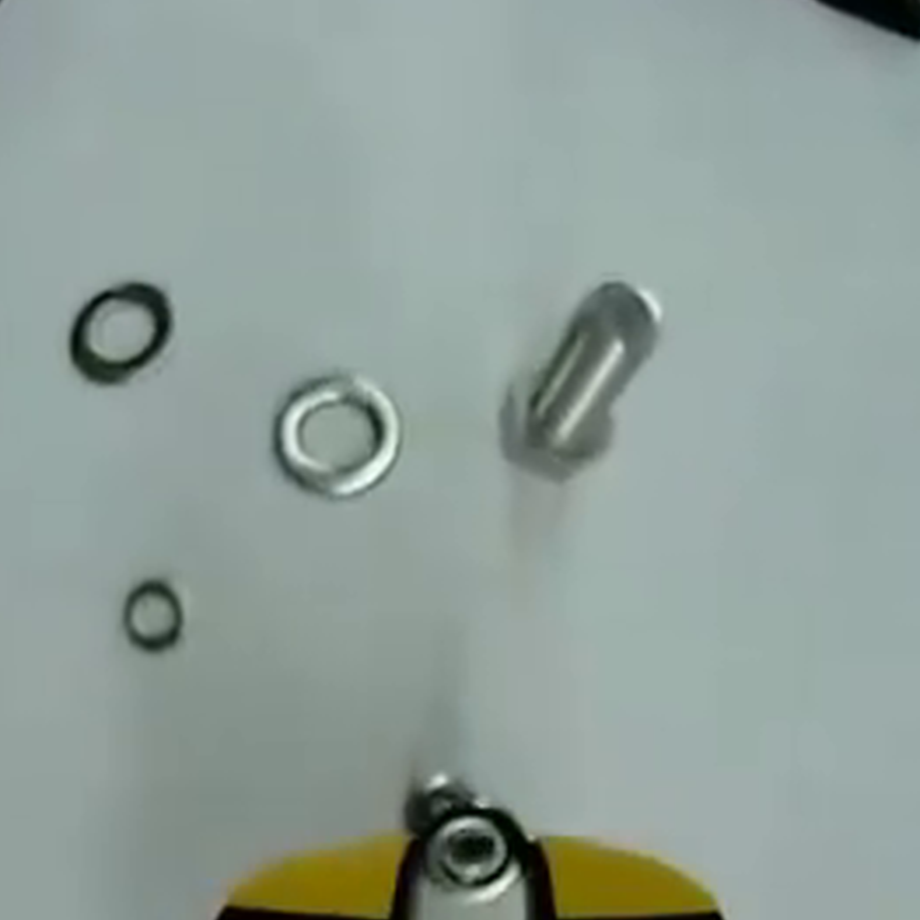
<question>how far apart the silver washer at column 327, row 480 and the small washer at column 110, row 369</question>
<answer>The actual distance between the silver washer at column 327, row 480 and the small washer at column 110, row 369 is close to 7.6cm.</answer>
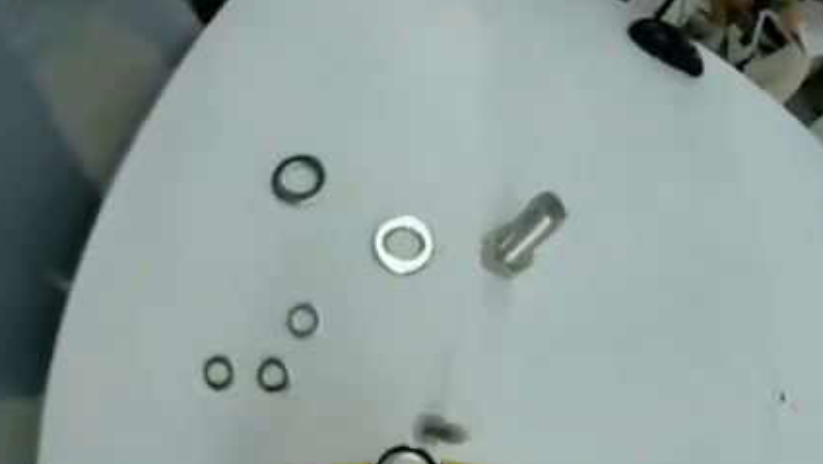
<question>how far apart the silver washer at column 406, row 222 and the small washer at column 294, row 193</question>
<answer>The actual distance between the silver washer at column 406, row 222 and the small washer at column 294, row 193 is close to 7.0cm.</answer>
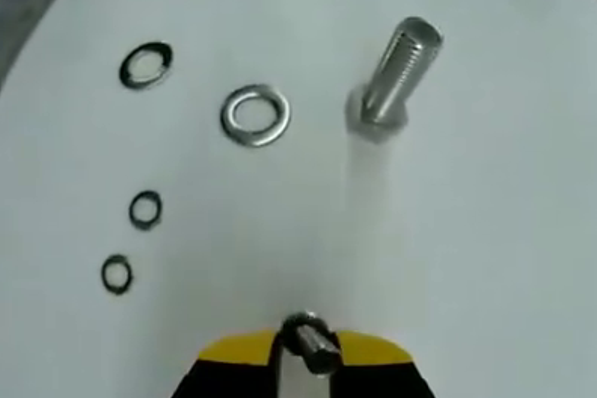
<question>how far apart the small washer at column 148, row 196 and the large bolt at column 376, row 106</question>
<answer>The actual distance between the small washer at column 148, row 196 and the large bolt at column 376, row 106 is close to 11.5cm.</answer>
